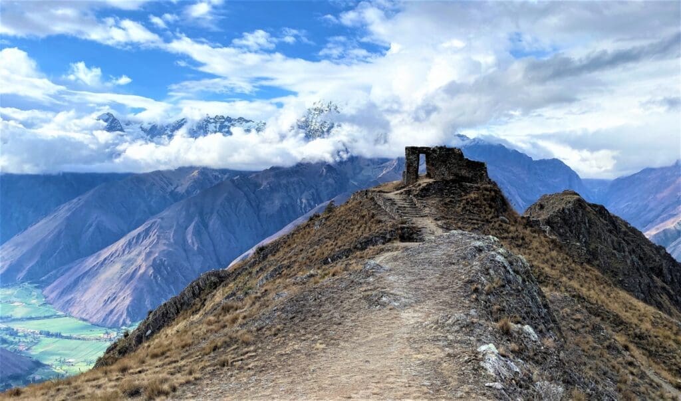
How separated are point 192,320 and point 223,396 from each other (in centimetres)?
1799

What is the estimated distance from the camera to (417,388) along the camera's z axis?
46.2ft

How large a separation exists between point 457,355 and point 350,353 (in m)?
4.08

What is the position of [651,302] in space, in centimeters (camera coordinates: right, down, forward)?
(3990, 1306, 5625)

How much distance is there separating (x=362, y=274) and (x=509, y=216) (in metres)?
24.6

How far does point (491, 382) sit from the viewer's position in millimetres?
14555

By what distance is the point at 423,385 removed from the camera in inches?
561

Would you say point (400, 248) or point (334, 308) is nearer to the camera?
point (334, 308)

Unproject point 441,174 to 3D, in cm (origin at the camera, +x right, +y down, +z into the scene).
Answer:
(1058, -272, 4603)

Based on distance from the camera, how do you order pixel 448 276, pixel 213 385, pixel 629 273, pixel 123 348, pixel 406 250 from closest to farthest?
pixel 213 385, pixel 448 276, pixel 406 250, pixel 123 348, pixel 629 273

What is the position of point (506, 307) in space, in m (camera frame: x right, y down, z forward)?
(7.88, 5.08, 20.81)

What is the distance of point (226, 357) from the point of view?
18328 millimetres

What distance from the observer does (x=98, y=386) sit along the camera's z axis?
1698 centimetres

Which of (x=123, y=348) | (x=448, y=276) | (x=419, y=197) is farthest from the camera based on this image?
(x=419, y=197)

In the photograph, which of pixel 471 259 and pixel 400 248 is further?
pixel 400 248

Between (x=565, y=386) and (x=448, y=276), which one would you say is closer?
(x=565, y=386)

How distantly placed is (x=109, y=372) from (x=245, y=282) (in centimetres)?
2083

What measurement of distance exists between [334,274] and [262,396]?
1254cm

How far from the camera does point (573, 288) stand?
33.1 m

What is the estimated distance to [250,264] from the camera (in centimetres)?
4650

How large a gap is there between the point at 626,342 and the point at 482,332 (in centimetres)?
1631

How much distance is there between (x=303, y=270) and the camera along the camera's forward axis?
32844 mm

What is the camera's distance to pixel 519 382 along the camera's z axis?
15242 mm
